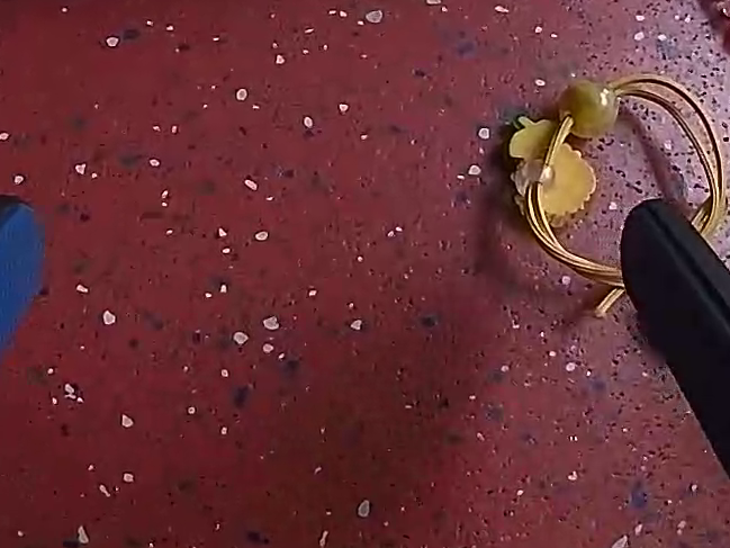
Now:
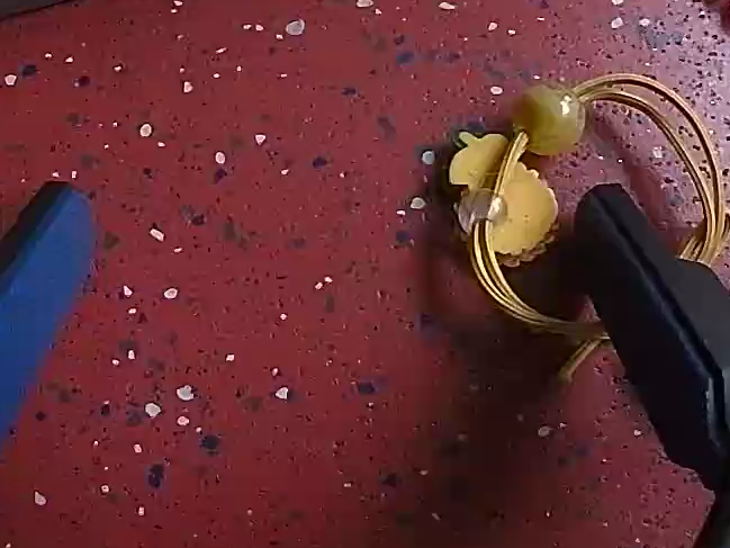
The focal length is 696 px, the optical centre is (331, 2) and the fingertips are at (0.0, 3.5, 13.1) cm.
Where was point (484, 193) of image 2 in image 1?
[537, 164]
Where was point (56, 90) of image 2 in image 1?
[158, 54]
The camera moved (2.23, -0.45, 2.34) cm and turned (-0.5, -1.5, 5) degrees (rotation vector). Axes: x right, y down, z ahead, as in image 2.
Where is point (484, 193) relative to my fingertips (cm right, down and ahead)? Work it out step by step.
In image 1: (537, 164)
Lens distortion: small
Corrected for the turn = (537, 164) rotated by (0.5, 1.5, -5) degrees = (570, 139)
Disparity in x = 570 − 484 = 86 px
Pixels from centre = 570 − 331 = 239 px
Depth = (focal length × move right − pixels from centre × move ahead) / disparity = (696 × 2.23 − 239 × 2.34) / 86 = (1552.08 − 559.26) / 86 = 992.82 / 86 = 11.5 cm
Right of the camera ≈ 2.6 cm
Down from the camera ≈ 3.3 cm
From the fingertips = (right, down, depth) − fingertips = (2.6, 3.3, 11.5) − (0.0, 3.5, 13.1) = (2.6, -0.2, -1.6) cm
Between the fingers? maybe
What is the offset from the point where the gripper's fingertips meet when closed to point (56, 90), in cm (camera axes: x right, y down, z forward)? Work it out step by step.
In image 1: (158, 54)
Lens distortion: too large to triangulate
Depth by eye ≈ 13.7 cm
Right of the camera ≈ -5.8 cm
Down from the camera ≈ 1.8 cm
From the fingertips = (right, down, depth) − fingertips = (-5.8, 1.8, 13.7) − (0.0, 3.5, 13.1) = (-5.8, -1.7, 0.6) cm
Between the fingers? no
